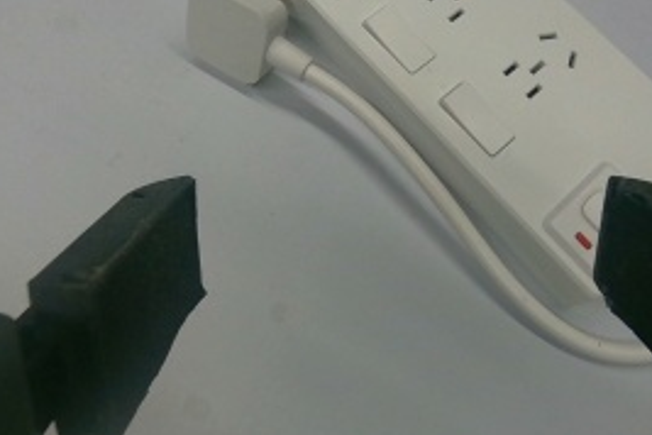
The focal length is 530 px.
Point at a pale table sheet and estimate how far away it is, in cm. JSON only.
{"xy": [15, 28], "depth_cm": 22.4}
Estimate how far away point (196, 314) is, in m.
0.194
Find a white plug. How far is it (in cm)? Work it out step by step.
Position in the image: (230, 28)
Edge pixels: (189, 6), (270, 46)
Apparent size = sqrt((270 - 189)^2 + (46 - 6)^2) = 90 px
True size ≈ 3.6 cm
Depth = focal length * true size / apparent size = 530 * 3.6 / 90 = 21.2 cm
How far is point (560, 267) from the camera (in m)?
0.186
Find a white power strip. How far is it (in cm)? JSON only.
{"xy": [467, 64], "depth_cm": 20.7}
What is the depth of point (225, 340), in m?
0.192
